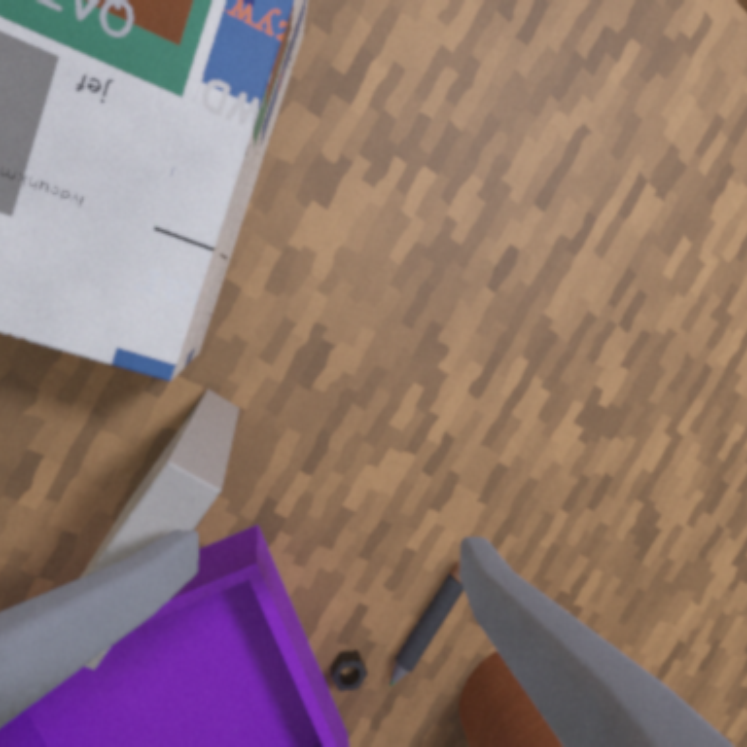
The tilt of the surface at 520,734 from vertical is 3 degrees.
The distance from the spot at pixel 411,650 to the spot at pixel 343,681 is 4.5 centimetres.
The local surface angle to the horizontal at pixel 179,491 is 0 degrees.
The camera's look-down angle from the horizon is 75 degrees.
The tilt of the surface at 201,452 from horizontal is 90 degrees.
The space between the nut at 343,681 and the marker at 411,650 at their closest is 1.7 centimetres.
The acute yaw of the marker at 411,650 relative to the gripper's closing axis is 59 degrees.
